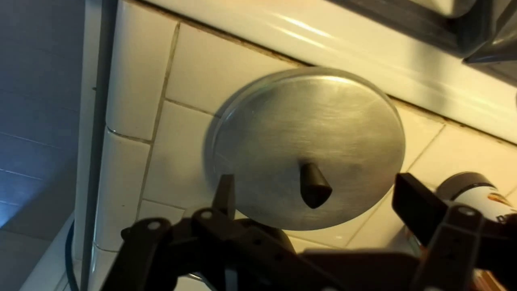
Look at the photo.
For the dark knob at (314,186), the width is 2 cm.
Given the dark knob at (314,186) and the spice bottle at (472,188), the farther one from the lens is the spice bottle.
